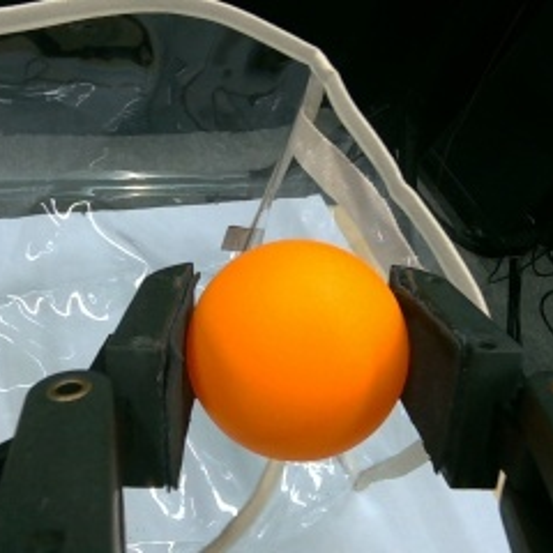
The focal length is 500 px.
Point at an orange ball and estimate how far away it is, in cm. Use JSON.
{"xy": [296, 332], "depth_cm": 8.4}
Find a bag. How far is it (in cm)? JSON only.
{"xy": [28, 150], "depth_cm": 31.2}
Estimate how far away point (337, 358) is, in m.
0.08
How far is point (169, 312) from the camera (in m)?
0.09
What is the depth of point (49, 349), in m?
0.35
